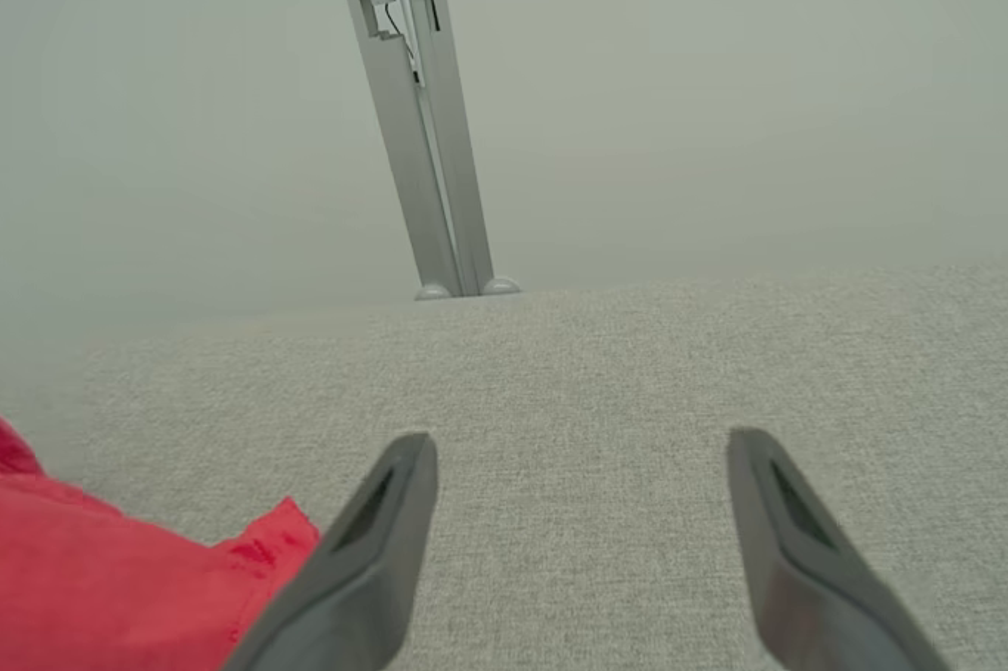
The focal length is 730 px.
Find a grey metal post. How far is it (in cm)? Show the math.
Position in the image: (413, 89)
Opposite edges: (371, 90), (457, 70)
Apparent span = √((457 - 371)² + (90 - 70)²) = 88 px
Physical span ≈ 7.7 cm
Depth = focal length · physical span / apparent span = 730 · 7.7 / 88 = 63.9 cm
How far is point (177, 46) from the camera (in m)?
0.61
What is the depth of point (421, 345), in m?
0.37
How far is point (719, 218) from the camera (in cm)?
66.6
